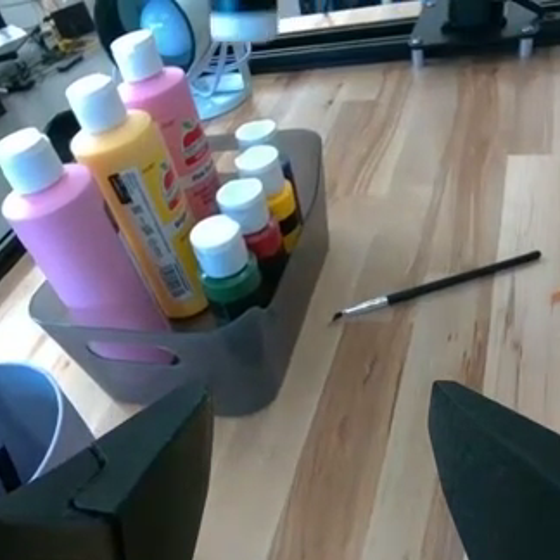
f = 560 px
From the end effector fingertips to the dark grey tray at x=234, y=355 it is 18.2 centimeters.
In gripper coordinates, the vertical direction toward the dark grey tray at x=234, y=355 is down.
